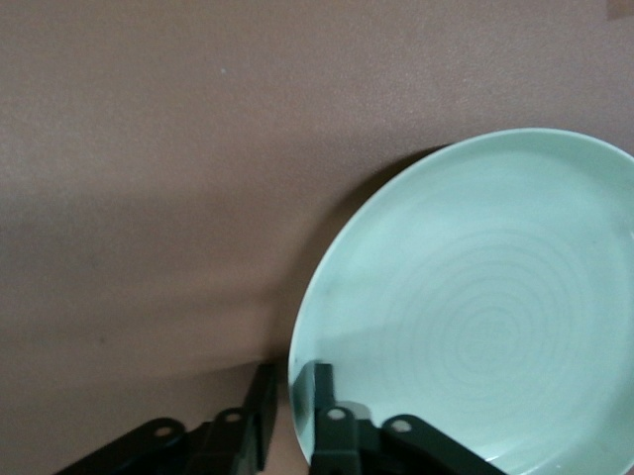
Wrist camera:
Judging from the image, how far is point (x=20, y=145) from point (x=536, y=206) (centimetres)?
19.0 cm

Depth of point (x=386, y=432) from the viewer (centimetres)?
10.8 cm

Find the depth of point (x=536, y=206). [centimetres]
15.0 cm

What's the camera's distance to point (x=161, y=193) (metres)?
0.141 m

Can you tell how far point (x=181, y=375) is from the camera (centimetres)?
15.6 cm

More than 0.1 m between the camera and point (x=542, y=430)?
yep

